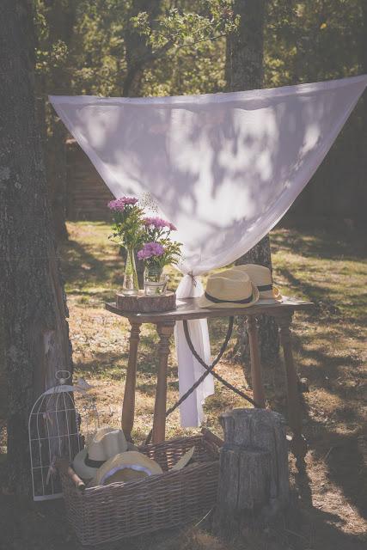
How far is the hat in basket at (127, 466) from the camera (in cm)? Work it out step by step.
Edge pixels: (93, 483), (161, 467)
True span ≈ 35.2 cm
Apparent span = √((161 − 93)² + (483 − 467)²) = 70 px
Focal length ≈ 710 px
Depth = focal length × true span / apparent span = 710 × 35.2 / 70 = 357.0 cm
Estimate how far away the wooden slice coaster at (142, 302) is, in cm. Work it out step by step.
Edge pixels: (115, 303), (176, 301)
True span ≈ 35.1 cm
Apparent span = √((176 − 115)² + (303 − 301)²) = 61 px
Depth = focal length × true span / apparent span = 710 × 35.1 / 61 = 408.5 cm
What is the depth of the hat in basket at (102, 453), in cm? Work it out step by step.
Edge pixels: (74, 471), (122, 431)
True span ≈ 33.1 cm
Apparent span = √((122 − 74)² + (471 − 431)²) = 62 px
Depth = focal length × true span / apparent span = 710 × 33.1 / 62 = 379.0 cm
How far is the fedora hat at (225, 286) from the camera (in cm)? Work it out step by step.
Edge pixels: (198, 301), (258, 299)
True span ≈ 36.1 cm
Apparent span = √((258 − 198)² + (301 − 299)²) = 60 px
Depth = focal length × true span / apparent span = 710 × 36.1 / 60 = 427.2 cm
